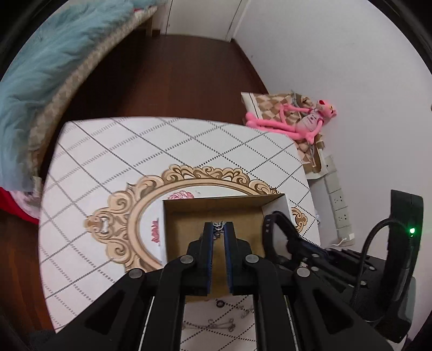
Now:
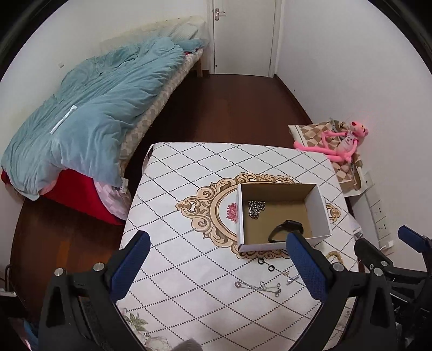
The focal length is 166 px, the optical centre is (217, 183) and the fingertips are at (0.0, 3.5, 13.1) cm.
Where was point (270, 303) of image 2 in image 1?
[223, 339]
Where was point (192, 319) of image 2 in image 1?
out of view
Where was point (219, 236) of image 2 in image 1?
[145, 268]
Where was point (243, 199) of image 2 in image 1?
[167, 216]
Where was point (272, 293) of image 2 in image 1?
[225, 329]
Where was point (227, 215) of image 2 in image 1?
[153, 236]
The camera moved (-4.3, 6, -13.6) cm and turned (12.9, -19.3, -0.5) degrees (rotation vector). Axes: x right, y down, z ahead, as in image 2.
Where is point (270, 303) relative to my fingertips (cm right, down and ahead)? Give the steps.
Same point in image 1: (223, 339)
Lens distortion: too large to triangulate
Depth ~ 24.3 cm
Right of the camera ~ 10.1 cm
Down from the camera ~ 22.9 cm
From the fingertips = (right, down, depth) - fingertips = (10.1, 22.9, 24.3) - (0.0, 3.5, 13.1) = (10.1, 19.4, 11.2) cm
Would closing now pinch that exact spot? no
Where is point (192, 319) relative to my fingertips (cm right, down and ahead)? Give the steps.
Same point in image 1: out of view, so can't triangulate
Depth ~ 22.8 cm
Right of the camera ~ -4.5 cm
Down from the camera ~ 25.3 cm
From the fingertips = (right, down, depth) - fingertips = (-4.5, 25.3, 22.8) - (0.0, 3.5, 13.1) = (-4.5, 21.8, 9.7) cm
Would closing now pinch that exact spot? no
